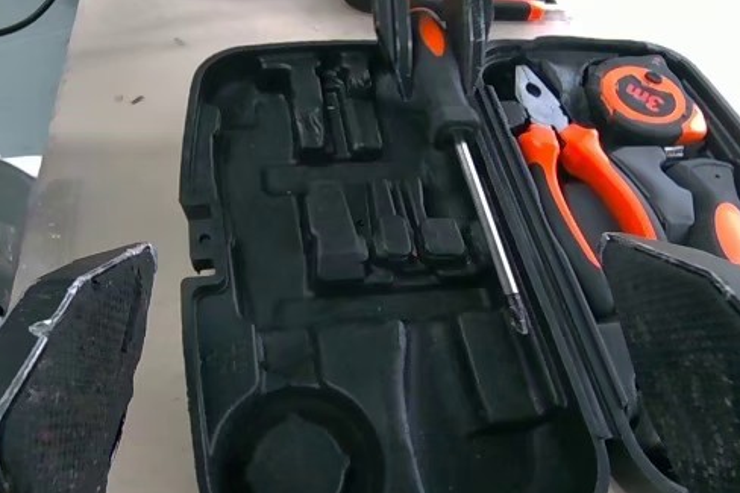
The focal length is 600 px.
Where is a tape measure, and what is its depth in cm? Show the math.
Position in the image: (639, 103)
Endpoints: (588, 105), (688, 99)
Apparent span = √((688 − 588)² + (105 − 99)²) = 100 px
Real span ≈ 5.3 cm
Distance = focal length × real span / apparent span = 600 × 5.3 / 100 = 31.8 cm
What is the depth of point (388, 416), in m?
0.209
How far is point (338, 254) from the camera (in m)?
0.252
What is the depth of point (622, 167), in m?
0.291
